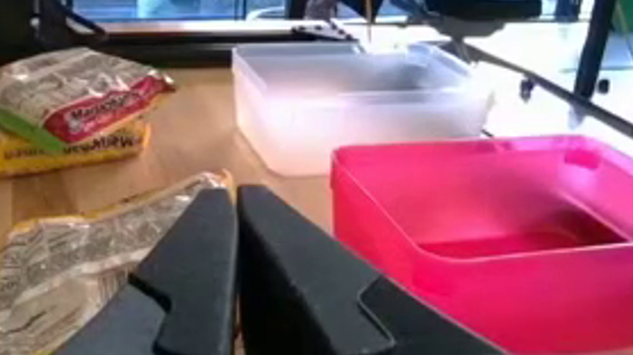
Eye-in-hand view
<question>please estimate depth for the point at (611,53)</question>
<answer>about 410.2 centimeters</answer>
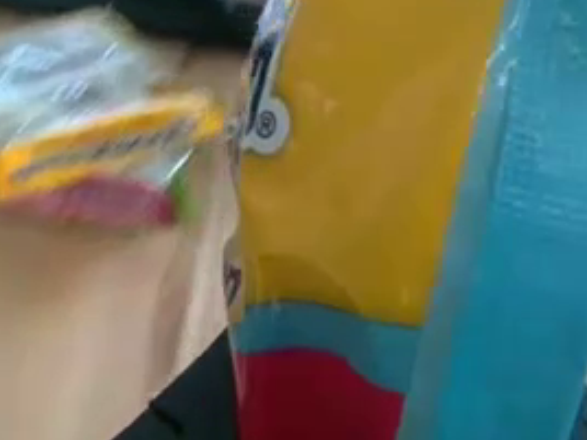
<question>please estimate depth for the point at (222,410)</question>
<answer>about 7.4 centimeters</answer>
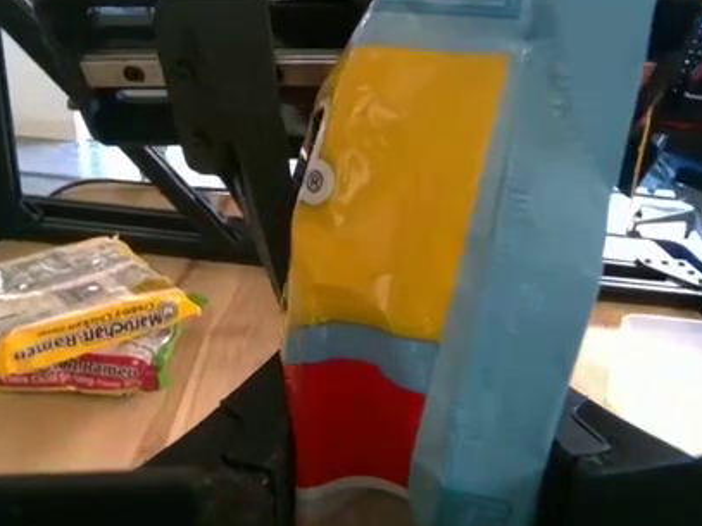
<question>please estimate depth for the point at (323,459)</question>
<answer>about 7.0 centimeters</answer>
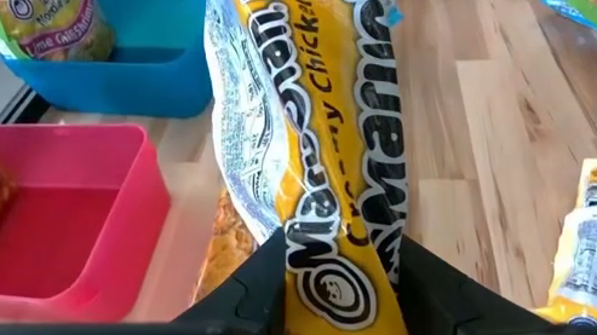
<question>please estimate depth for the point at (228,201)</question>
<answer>about 25.6 centimeters</answer>
